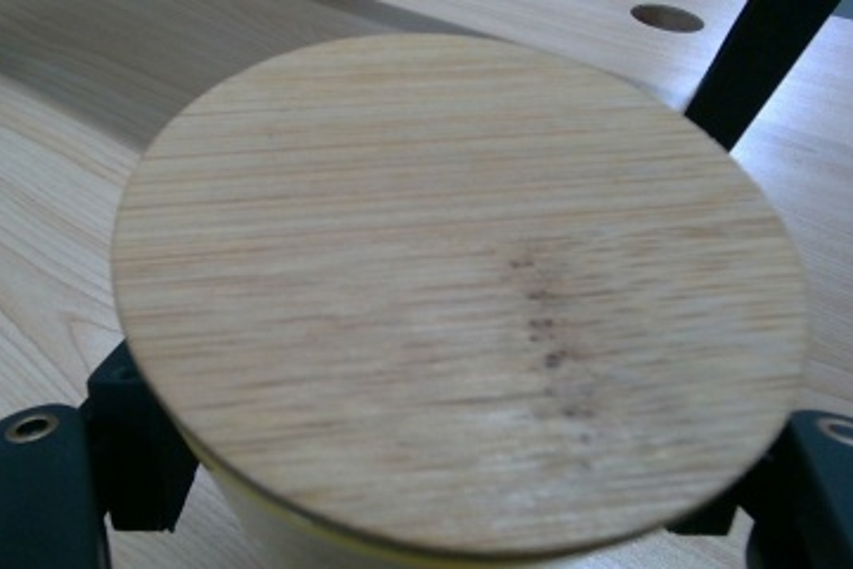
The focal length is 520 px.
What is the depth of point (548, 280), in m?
0.045
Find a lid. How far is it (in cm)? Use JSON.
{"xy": [456, 285], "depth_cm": 4.4}
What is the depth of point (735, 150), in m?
0.259
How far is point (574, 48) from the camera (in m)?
0.328
